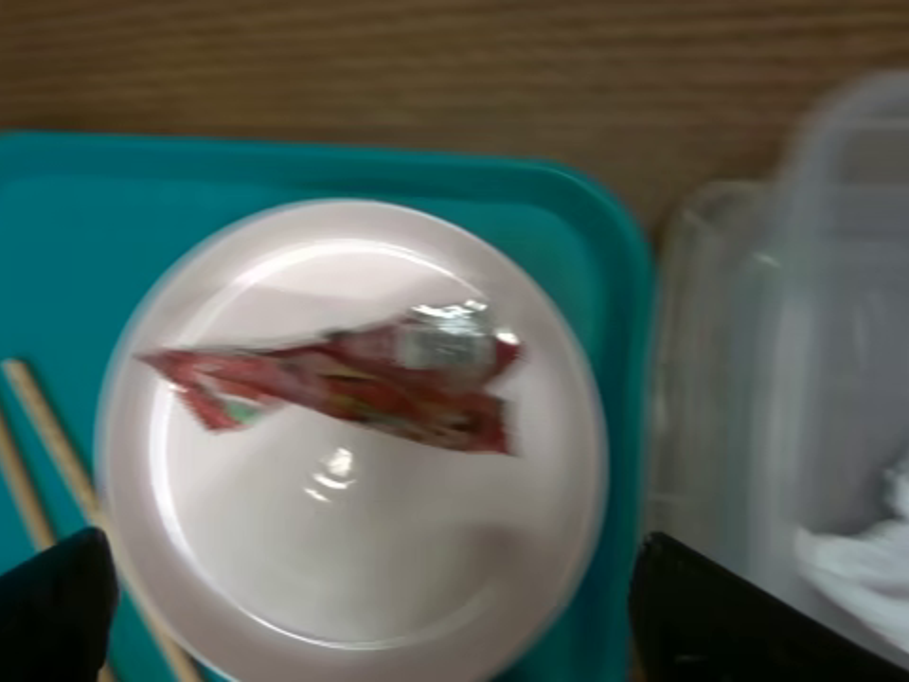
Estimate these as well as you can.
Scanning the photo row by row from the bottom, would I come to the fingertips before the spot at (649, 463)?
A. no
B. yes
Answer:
B.
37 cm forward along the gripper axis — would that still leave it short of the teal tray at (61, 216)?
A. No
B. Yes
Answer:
A.
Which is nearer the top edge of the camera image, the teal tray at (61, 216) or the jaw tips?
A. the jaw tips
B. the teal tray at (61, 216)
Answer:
B.
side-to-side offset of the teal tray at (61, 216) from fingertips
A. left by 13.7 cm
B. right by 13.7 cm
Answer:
A.
